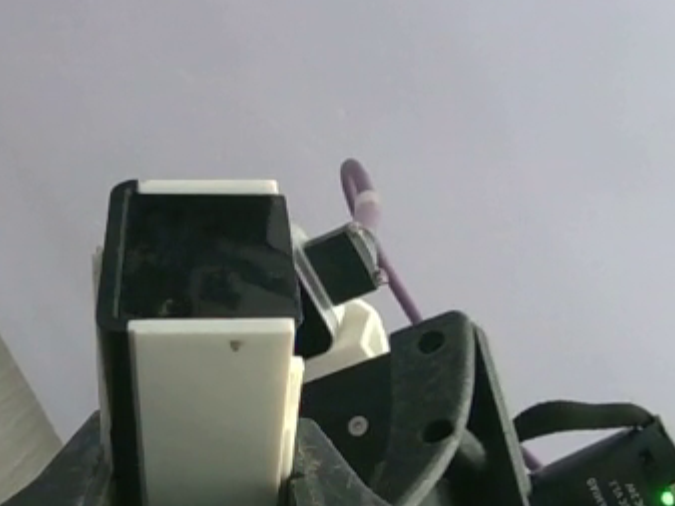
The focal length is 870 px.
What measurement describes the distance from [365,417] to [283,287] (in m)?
0.138

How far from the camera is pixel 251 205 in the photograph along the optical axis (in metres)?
0.110

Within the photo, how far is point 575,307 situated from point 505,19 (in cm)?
26.5

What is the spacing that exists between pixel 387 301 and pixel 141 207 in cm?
71.9

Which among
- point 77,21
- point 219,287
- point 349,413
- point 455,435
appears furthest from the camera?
point 77,21

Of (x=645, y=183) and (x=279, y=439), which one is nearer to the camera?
(x=279, y=439)

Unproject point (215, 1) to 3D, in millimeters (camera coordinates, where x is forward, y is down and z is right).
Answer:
(794, -227, -113)

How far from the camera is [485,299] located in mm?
827

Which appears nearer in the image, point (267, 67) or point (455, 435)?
point (455, 435)

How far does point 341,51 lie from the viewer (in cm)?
80.1

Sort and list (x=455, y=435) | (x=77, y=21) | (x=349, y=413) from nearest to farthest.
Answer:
(x=455, y=435) < (x=349, y=413) < (x=77, y=21)

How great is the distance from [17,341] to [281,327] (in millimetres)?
789

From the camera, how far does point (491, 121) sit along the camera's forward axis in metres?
0.809

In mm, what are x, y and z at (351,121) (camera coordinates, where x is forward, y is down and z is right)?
(808, -119, 9)

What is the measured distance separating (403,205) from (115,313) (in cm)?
72.8

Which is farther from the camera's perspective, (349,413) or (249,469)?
(349,413)

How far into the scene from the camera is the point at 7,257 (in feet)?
2.664

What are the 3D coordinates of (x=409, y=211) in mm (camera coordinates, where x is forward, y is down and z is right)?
(817, -37, 62)

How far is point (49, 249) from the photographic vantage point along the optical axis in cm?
81.3

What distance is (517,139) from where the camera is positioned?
0.810m

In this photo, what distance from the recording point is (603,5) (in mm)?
796

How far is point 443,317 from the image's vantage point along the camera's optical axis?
0.784 ft

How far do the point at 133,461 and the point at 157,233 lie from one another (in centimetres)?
2.9
